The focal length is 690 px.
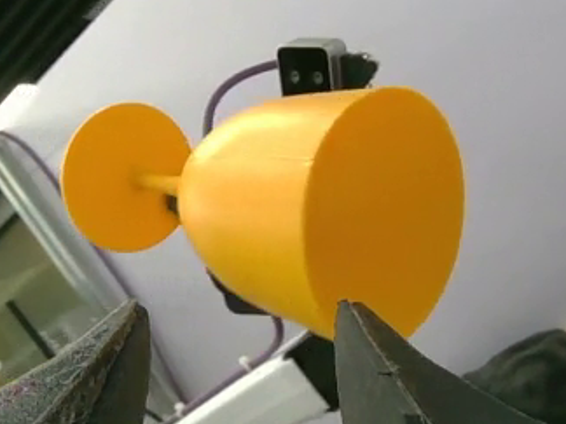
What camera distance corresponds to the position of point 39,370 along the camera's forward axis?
0.100m

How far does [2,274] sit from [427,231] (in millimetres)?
4118

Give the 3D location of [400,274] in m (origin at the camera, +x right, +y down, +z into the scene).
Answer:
(0.037, 0.020, 0.217)

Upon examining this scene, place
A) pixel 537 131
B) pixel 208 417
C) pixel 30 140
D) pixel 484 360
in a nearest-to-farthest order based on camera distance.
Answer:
pixel 208 417, pixel 537 131, pixel 484 360, pixel 30 140

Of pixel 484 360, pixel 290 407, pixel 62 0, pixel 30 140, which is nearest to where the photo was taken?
pixel 290 407

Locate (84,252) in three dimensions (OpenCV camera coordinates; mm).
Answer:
(-285, 58, 976)

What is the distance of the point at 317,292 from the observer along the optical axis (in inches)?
7.71

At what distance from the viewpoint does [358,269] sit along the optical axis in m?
0.205

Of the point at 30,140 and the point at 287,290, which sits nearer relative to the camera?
the point at 287,290

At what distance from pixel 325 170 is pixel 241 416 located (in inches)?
15.24

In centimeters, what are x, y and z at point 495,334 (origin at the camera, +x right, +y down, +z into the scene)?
(24.9, 14.4, 80.9)

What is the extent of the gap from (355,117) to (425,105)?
3.1 centimetres

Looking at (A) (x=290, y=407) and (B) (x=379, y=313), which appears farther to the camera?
(A) (x=290, y=407)

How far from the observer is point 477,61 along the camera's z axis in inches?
30.02

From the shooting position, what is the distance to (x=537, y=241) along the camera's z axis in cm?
77.4

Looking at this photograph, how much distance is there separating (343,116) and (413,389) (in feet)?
0.378

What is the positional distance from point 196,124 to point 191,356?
1.061 feet

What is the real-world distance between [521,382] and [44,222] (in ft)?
2.173

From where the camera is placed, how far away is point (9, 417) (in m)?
0.082

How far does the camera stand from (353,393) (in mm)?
121

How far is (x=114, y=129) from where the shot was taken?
1.073 ft

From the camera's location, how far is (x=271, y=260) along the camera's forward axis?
203 millimetres

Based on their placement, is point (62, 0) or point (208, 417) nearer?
point (208, 417)
